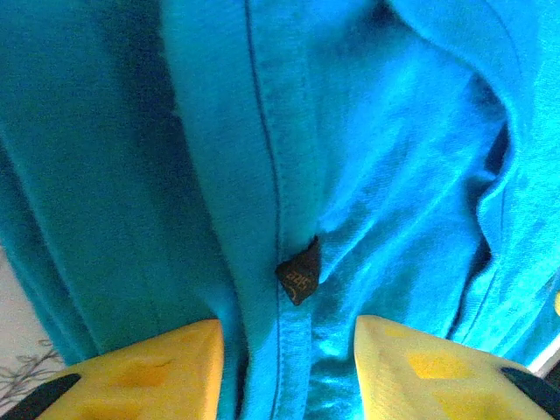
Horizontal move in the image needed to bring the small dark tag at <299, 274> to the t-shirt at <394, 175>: right.
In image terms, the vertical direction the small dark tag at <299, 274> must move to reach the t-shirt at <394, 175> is up.
